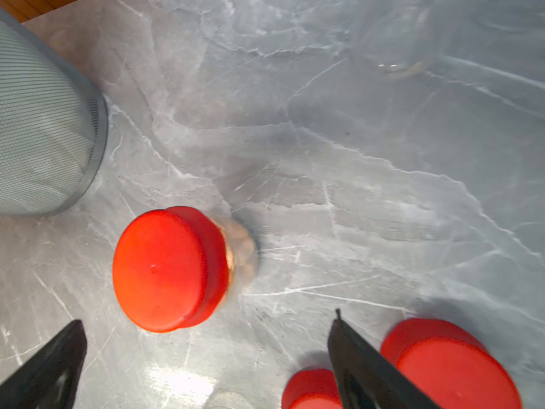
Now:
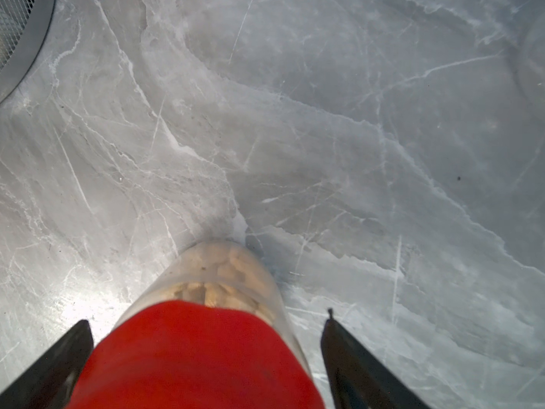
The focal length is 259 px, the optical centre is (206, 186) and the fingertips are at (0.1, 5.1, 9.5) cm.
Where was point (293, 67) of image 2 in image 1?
[233, 109]
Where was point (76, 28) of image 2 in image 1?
[119, 133]
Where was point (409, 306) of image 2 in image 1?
[343, 223]
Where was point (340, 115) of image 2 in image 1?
[266, 124]
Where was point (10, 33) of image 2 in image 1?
[89, 147]
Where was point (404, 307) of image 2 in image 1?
[341, 225]
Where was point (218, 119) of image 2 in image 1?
[200, 152]
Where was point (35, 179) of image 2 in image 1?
[111, 220]
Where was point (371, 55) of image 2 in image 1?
[274, 87]
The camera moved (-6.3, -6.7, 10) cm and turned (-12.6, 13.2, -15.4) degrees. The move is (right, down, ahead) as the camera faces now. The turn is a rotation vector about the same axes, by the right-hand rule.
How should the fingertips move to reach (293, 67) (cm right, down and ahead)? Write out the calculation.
Match in image 1: (233, 109)
Lens distortion: small
Without the rotation = (233, 109) rotated by (12.6, -13.2, 15.4) degrees = (203, 46)
Disparity in x = 203 - 293 = -90 px
Pixels from centre = 203 - 206 = -3 px
Depth = (focal length · move right - pixels from centre · move ahead) / disparity = (259 · (-6.3) - (-3) · 10) / (-90) = (-1631.7 - (-30)) / (-90) = -1601.7 / (-90) = 17.8 cm
Right of the camera ≈ 6.0 cm
Down from the camera ≈ -7.7 cm
From the fingertips = (right, down, depth) - fingertips = (6.0, -7.7, 17.8) - (0.1, 5.1, 9.5) = (5.9, -12.8, 8.3) cm
Between the fingers? no
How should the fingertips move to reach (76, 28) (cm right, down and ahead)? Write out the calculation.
Match in image 1: (119, 133)
Lens distortion: small, but non-square pixels can throw off triangulation
Depth ≈ 19.5 cm
Right of the camera ≈ -9.8 cm
Down from the camera ≈ -11.1 cm
From the fingertips = (right, down, depth) - fingertips = (-9.8, -11.1, 19.5) - (0.1, 5.1, 9.5) = (-9.9, -16.2, 10.0) cm
Between the fingers? no
